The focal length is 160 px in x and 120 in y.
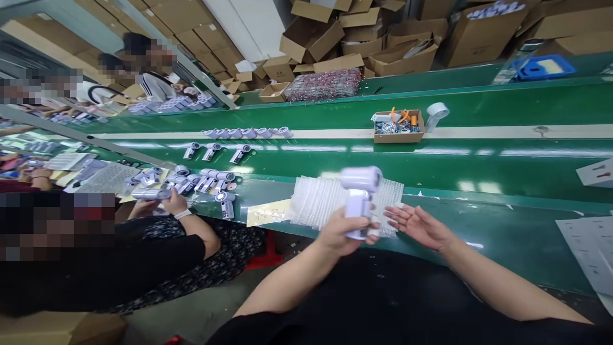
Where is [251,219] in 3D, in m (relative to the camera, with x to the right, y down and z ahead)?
(-0.224, 0.256, 0.698)

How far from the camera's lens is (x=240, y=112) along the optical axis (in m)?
1.39

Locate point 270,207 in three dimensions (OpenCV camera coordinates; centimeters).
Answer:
(-15.2, 19.7, 71.1)

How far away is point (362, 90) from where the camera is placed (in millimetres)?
952

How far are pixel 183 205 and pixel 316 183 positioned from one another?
600mm

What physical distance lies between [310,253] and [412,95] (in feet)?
3.55

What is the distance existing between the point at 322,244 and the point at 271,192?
22.94 inches

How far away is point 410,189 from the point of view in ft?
1.80

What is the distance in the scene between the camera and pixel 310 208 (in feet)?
1.78

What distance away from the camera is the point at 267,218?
0.68 meters

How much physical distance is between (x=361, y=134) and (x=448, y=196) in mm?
496

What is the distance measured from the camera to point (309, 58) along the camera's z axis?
2.06 m

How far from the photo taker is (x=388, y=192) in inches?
21.60

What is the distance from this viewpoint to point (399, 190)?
556mm

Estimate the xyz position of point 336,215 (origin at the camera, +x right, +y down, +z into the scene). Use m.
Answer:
(0.054, 0.099, 0.275)

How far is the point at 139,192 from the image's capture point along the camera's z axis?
0.78 metres
